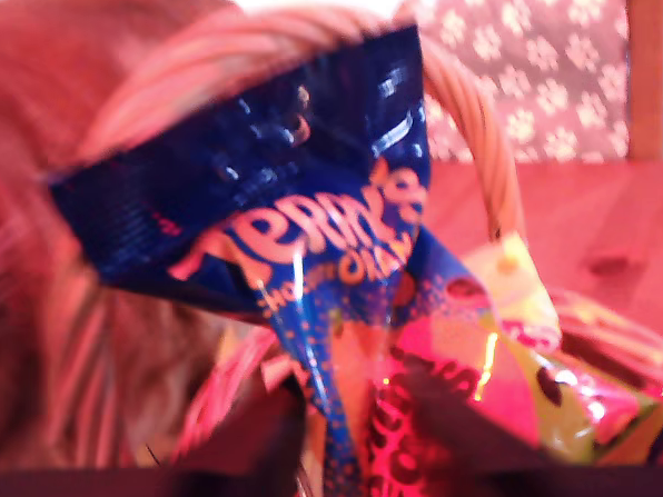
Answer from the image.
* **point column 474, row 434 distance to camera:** 8.6 cm
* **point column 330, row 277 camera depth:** 10.1 cm
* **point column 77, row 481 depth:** 5.7 cm
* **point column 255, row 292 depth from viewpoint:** 10.0 cm
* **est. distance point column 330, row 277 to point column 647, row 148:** 47.8 cm
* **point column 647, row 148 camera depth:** 46.6 cm
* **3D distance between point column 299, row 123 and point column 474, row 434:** 6.7 cm
